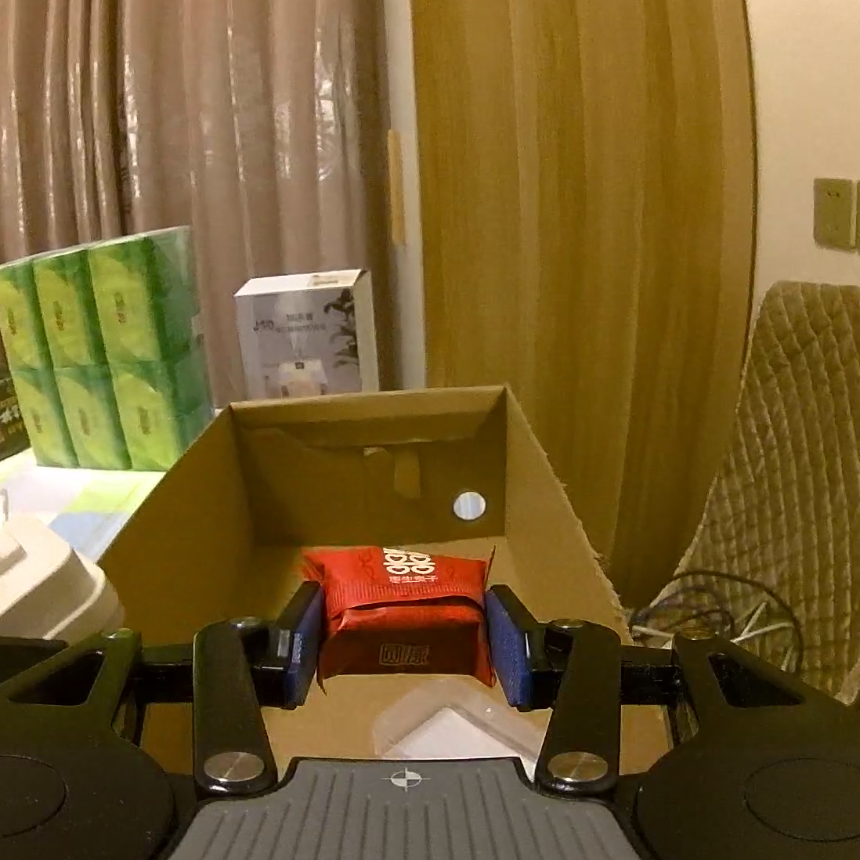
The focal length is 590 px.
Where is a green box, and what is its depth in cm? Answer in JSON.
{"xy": [86, 391], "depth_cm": 58.9}
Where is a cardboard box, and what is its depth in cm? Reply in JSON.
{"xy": [308, 327], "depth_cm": 60.3}
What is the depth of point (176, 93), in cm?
128.3
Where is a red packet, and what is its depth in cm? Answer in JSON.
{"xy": [399, 609], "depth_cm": 13.2}
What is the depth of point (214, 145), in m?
1.35
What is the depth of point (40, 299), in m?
0.55
